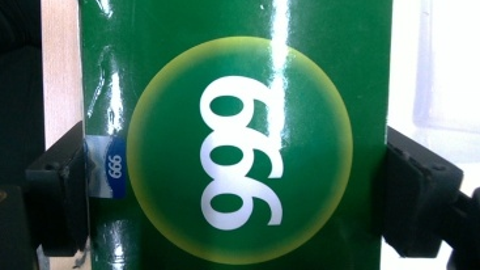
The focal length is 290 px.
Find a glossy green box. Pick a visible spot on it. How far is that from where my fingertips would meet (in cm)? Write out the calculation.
Where the fingertips would meet: pixel (225, 129), depth ≈ 11.2 cm
Glossy green box: pixel (236, 57), depth ≈ 6.9 cm
Ahead = object depth - fingertip depth = 6.9 - 11.2 = -4.3 cm
Right of the fingertips ≈ -0.1 cm
Down from the fingertips ≈ -2.0 cm
Straight-line distance = √(ahead² + right² + down²) = √((-4.3)² + (-0.1)² + (-2.0)²) = 4.7 cm
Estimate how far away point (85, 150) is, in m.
0.074
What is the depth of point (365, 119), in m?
0.073
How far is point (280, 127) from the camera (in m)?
0.071
